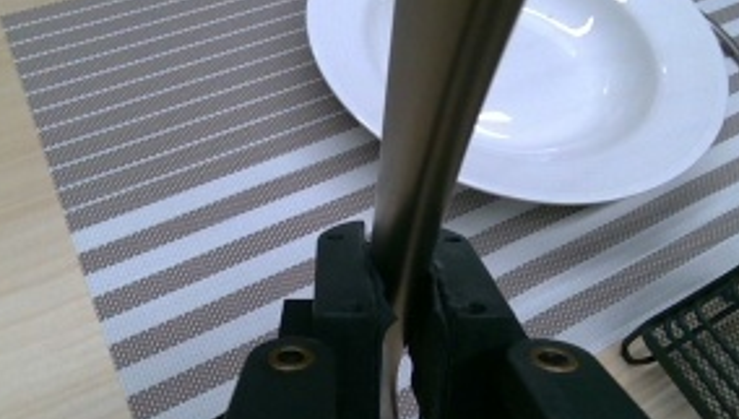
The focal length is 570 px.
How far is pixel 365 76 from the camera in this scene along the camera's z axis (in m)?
0.270

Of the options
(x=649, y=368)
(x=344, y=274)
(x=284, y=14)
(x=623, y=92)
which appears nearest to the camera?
(x=344, y=274)

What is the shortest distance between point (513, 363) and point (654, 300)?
0.711ft

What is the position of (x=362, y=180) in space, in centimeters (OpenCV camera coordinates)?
(-0.3, -1.3, 27.2)

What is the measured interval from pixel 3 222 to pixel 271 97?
138 millimetres

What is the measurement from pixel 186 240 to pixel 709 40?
281 mm

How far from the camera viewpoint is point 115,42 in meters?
0.303

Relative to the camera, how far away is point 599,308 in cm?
25.1

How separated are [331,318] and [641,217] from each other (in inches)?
9.77

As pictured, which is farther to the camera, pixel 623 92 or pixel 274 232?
pixel 623 92

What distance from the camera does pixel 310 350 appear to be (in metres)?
0.071

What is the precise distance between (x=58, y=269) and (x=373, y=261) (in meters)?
0.191

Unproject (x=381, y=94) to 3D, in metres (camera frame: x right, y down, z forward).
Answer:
(0.005, -0.052, 0.264)

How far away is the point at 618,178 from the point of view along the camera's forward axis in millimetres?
249

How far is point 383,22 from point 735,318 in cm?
22.2

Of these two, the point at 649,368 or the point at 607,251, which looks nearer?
the point at 649,368

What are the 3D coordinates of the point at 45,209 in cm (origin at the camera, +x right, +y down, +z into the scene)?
(-14.4, 0.0, 24.4)

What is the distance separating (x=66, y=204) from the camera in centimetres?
24.7

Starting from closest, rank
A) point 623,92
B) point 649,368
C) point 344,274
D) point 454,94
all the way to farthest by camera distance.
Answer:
point 454,94 < point 344,274 < point 649,368 < point 623,92

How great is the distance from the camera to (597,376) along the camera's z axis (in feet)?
0.226

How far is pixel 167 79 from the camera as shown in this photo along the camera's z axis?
0.960 ft

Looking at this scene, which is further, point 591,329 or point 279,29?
point 279,29

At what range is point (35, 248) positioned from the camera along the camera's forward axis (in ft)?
0.767
